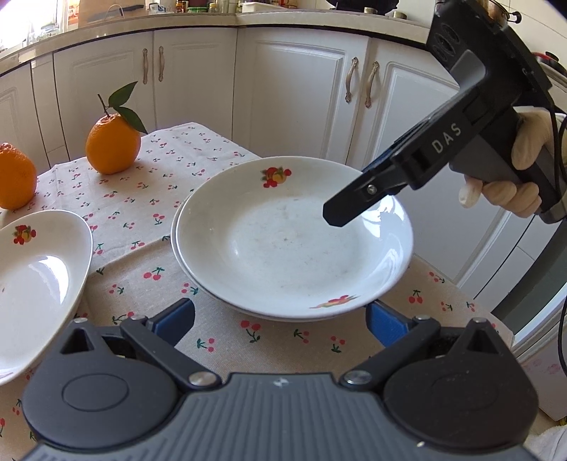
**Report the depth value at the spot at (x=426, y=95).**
52.7 centimetres

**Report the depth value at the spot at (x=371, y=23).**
48.0 centimetres

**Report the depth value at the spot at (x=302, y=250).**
18.8 centimetres

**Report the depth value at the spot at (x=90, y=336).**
7.0 centimetres

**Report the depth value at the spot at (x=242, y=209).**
21.5 centimetres

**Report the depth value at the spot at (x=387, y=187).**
13.1 centimetres

